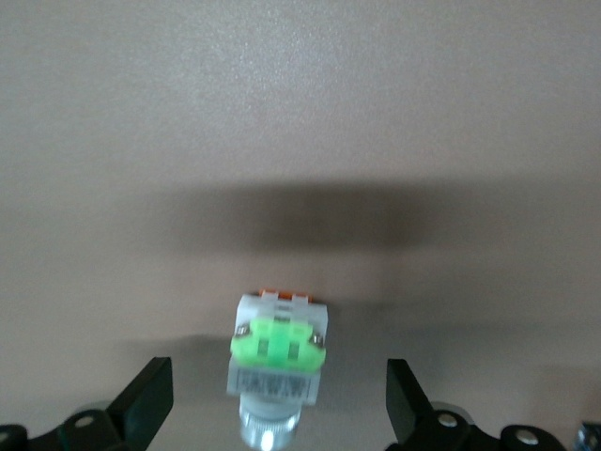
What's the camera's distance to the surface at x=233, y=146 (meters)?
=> 0.149 m
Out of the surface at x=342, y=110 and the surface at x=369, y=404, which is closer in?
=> the surface at x=342, y=110
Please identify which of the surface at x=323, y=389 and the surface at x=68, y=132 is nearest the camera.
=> the surface at x=68, y=132
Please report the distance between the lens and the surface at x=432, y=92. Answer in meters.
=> 0.143 m
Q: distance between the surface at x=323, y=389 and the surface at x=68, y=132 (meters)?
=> 0.163 m
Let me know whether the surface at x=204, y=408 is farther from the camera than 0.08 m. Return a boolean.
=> true
